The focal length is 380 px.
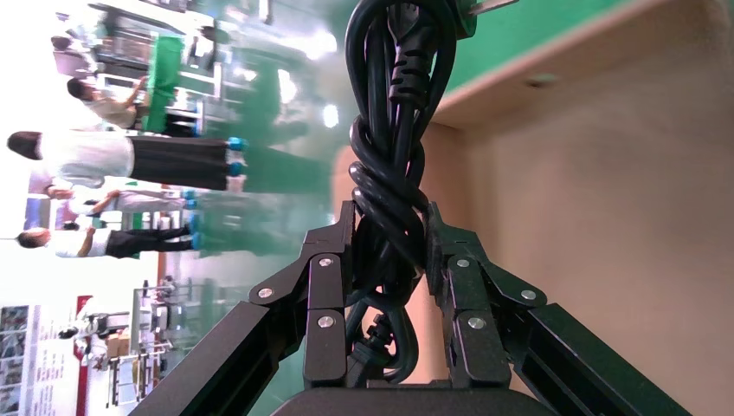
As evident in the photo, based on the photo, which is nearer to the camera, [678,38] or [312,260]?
[312,260]

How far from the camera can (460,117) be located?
0.30 metres

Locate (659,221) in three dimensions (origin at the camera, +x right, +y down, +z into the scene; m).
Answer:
(0.160, 0.005, 0.206)

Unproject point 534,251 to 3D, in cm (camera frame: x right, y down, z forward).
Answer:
(11.9, 2.8, 26.9)

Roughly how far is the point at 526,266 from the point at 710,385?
0.11 metres

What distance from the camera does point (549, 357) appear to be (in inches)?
3.86

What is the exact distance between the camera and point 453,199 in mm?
312

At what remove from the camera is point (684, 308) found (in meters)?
0.20

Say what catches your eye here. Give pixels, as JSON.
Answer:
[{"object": "twisted cord", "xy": [390, 131]}]

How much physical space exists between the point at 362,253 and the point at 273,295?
5.0cm

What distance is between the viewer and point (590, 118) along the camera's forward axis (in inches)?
9.35

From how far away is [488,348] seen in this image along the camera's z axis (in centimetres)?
8.8

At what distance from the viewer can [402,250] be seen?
5.74 inches

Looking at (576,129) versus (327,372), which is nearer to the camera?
(327,372)

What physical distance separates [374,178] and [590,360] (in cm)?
9.1

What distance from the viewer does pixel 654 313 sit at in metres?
0.21
